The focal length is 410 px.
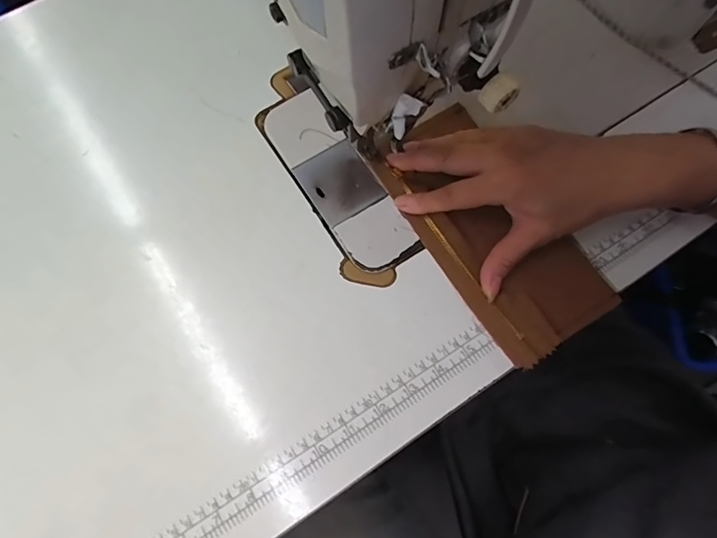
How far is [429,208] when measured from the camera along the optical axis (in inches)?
12.52

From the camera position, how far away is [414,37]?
18.6 cm

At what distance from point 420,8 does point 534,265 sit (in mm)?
214

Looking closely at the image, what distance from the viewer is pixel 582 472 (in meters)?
0.397

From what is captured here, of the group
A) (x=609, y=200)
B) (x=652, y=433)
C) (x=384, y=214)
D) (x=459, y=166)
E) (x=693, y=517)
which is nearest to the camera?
(x=693, y=517)

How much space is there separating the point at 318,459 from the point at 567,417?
12.19 inches

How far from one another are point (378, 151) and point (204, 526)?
304 millimetres

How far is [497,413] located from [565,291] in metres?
0.221

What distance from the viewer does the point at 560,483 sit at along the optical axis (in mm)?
404

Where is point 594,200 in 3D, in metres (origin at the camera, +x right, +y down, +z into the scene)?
(0.155, -0.045, 0.270)

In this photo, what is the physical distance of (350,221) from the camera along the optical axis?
0.336m

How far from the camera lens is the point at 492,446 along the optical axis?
0.464m

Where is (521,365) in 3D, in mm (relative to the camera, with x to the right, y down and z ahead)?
(116, 69, 294)

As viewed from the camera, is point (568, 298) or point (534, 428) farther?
point (534, 428)

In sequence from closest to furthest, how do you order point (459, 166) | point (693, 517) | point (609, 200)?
point (693, 517)
point (609, 200)
point (459, 166)

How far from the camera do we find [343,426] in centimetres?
29.2

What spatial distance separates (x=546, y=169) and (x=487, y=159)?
0.040 metres

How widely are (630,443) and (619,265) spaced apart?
225mm

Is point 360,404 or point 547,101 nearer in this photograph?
point 360,404

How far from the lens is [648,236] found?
32.6 cm

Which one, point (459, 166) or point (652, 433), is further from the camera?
point (652, 433)

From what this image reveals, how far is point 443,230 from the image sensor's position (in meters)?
0.328

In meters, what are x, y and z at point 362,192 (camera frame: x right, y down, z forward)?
(0.003, -0.064, 0.345)
